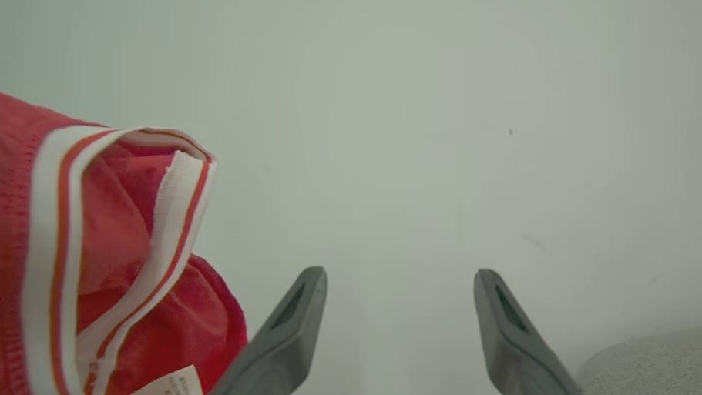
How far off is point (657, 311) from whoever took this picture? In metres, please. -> 0.476 metres
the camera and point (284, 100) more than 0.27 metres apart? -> Yes
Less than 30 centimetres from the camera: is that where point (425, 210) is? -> No
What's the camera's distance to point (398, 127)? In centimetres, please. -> 54.3 centimetres
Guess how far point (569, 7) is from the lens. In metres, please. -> 0.462 metres
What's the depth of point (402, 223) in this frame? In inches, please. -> 22.1 inches
